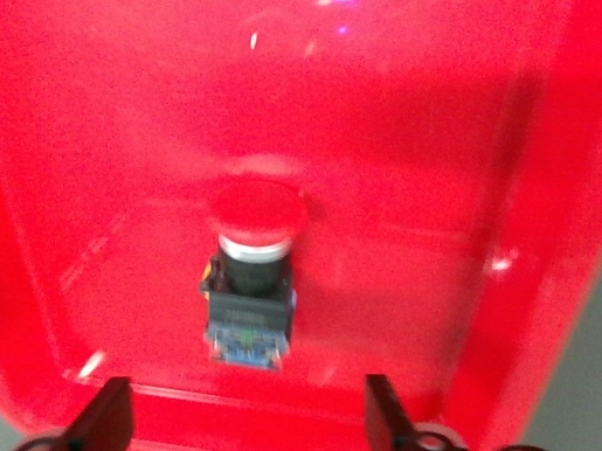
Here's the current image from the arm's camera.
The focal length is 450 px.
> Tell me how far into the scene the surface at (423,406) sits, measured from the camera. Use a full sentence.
The estimated depth of the surface at (423,406) from the camera is 23.6 centimetres.
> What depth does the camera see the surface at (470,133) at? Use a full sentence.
From the lens, the surface at (470,133) is about 16.8 centimetres away.
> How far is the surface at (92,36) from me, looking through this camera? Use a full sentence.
Measured from the camera, the surface at (92,36) is 16.3 centimetres away.
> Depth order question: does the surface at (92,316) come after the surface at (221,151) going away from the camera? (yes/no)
Yes.
